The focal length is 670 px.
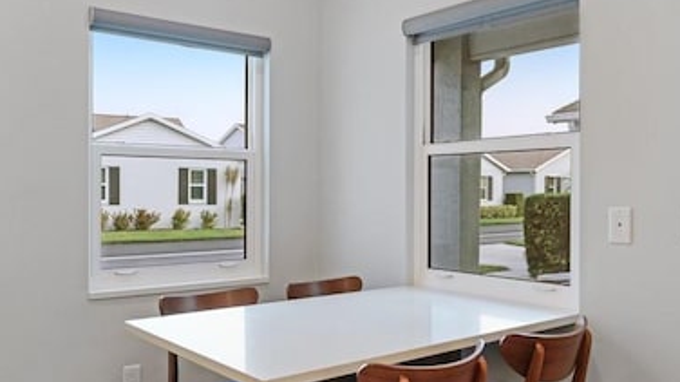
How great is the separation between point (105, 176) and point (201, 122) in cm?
57

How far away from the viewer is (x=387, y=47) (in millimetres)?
3369

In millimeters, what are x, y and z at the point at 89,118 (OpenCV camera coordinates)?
(-1149, -332, 3121)

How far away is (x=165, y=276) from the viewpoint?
3.39m

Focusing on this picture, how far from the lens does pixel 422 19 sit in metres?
3.13

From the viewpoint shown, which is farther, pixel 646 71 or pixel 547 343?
pixel 646 71

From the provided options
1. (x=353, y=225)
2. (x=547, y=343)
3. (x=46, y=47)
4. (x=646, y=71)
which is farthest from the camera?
(x=353, y=225)

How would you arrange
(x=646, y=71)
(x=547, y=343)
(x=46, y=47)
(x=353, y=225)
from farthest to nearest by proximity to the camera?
(x=353, y=225) → (x=46, y=47) → (x=646, y=71) → (x=547, y=343)

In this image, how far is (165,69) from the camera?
342cm

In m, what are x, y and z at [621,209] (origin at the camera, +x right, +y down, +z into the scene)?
(1.01, 0.07, 2.35)

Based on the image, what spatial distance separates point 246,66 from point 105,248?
1236mm

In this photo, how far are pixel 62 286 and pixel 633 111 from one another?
8.19 feet

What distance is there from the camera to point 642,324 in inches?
89.9

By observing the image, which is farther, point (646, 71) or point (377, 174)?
point (377, 174)

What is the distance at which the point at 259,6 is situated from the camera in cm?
360

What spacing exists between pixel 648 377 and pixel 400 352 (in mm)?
967

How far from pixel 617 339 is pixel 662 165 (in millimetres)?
643

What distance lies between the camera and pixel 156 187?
11.1 ft

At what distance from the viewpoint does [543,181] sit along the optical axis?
9.01ft

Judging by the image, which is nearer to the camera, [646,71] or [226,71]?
[646,71]

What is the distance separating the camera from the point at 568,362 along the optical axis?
6.60 ft

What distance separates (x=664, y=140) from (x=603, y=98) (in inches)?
11.2

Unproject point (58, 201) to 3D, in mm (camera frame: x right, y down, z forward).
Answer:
(-1249, 49, 3024)
